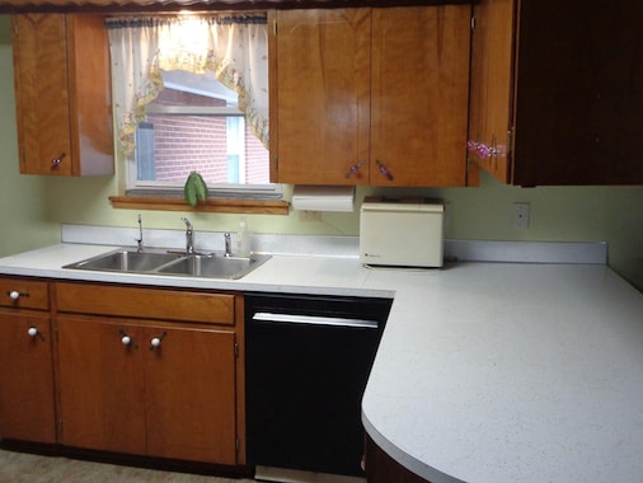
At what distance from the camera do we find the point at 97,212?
3.02 metres

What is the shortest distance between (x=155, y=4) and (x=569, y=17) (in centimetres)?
190

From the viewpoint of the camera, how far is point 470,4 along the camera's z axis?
2221mm

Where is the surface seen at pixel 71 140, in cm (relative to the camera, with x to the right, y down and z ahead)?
(-115, -47, 268)

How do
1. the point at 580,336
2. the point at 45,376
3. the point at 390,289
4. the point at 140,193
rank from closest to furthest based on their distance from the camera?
the point at 580,336
the point at 390,289
the point at 45,376
the point at 140,193

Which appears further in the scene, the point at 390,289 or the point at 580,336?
the point at 390,289

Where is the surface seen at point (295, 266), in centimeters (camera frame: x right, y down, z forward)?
(-11, 11, 255)

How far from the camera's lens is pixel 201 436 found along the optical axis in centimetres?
241

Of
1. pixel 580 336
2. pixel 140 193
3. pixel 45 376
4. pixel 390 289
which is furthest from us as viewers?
pixel 140 193

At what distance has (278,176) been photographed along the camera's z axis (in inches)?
98.0

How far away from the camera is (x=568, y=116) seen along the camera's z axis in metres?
1.20

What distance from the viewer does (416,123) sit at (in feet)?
7.68

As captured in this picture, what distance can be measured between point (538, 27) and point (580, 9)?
0.08 m

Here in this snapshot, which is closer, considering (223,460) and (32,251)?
(223,460)

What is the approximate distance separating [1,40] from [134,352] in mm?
1823

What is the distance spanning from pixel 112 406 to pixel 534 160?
204 cm

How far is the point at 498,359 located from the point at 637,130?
61 centimetres

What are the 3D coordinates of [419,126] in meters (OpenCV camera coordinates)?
(0.40, -0.47, 2.34)

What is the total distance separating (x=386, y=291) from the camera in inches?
83.5

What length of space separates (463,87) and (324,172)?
25.9 inches

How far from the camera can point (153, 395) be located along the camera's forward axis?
2.43m

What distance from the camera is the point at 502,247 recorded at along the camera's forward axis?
2.60 metres

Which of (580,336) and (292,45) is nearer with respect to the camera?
(580,336)
